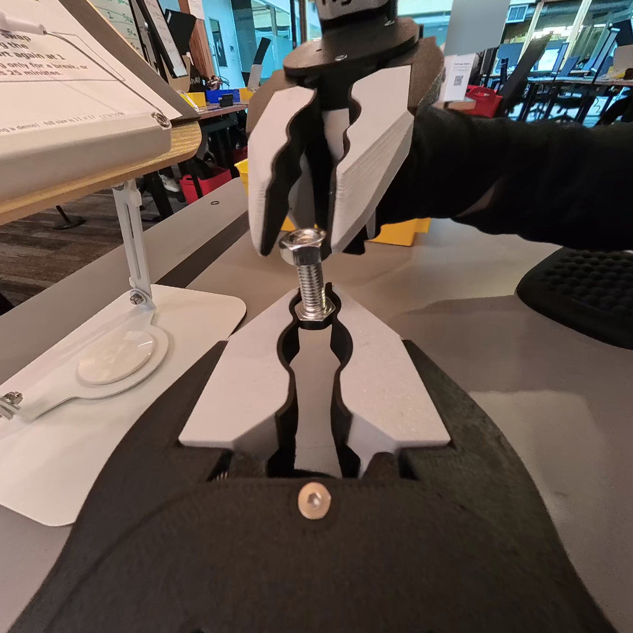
**Question:** what's the gap in depth from the silver nut at (315, 311) to the grey table at (479, 342)
Give it in inches.
**Answer:** 5.8 inches.

**Question:** How far off is the silver bolt at (310, 284) from whoever took this picture, in inches?
**Answer:** 4.1 inches.

**Question:** What's the spatial distance between the grey table at (479, 342) and the spot at pixel (525, 89), in inches?
**Answer:** 254.7 inches.

**Question:** I'd like the distance from the camera to the spot at pixel (566, 269). Give it in inches.
**Answer:** 12.0 inches.

**Question:** Quick sanity check: the spot at pixel (30, 513) more than 3 inches out from the camera? Return a boolean.
**Answer:** True

